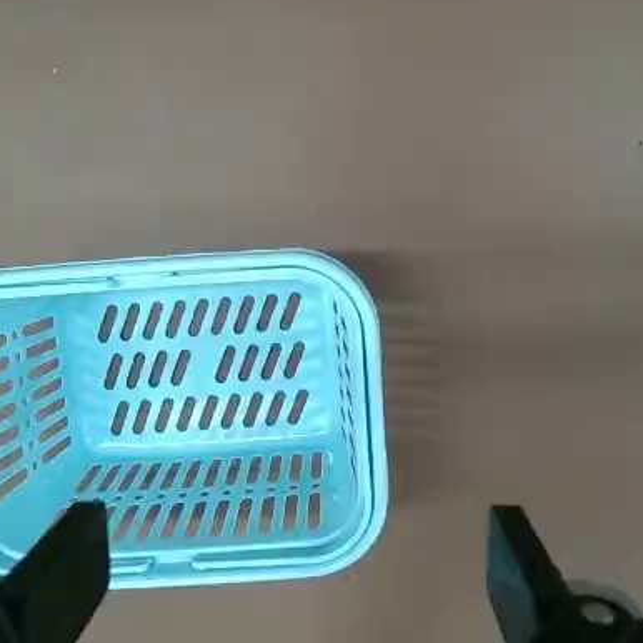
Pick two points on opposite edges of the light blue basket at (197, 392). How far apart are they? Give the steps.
Physical size ~ 23.5 cm
Opposite edges: (139, 260), (158, 586)
Size in the image = sqrt((158 - 139)**2 + (586 - 260)**2) = 327 px
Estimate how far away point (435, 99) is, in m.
0.585
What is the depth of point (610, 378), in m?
0.626
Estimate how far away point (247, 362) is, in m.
0.623
